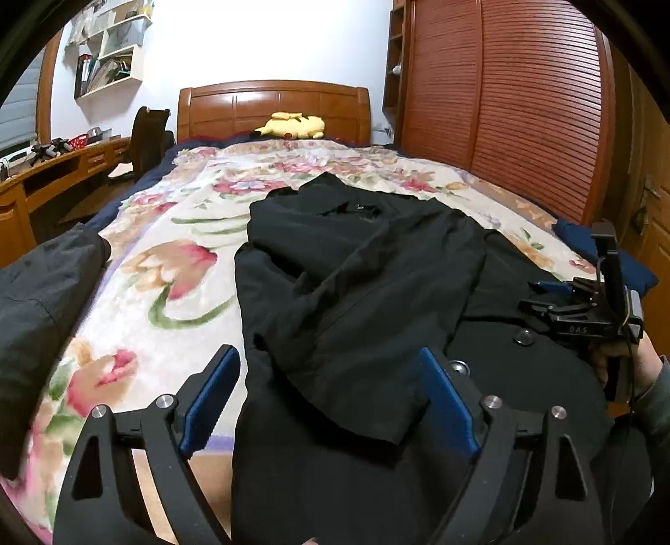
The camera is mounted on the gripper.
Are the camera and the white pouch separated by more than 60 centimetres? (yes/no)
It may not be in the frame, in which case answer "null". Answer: null
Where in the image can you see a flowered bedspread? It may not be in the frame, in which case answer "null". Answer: 167,259
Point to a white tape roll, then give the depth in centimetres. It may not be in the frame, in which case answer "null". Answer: null
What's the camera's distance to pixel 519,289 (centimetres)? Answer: Approximately 25 centimetres.
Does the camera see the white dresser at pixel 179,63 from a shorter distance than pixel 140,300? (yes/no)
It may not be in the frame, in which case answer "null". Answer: null
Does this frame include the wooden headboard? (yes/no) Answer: Yes.
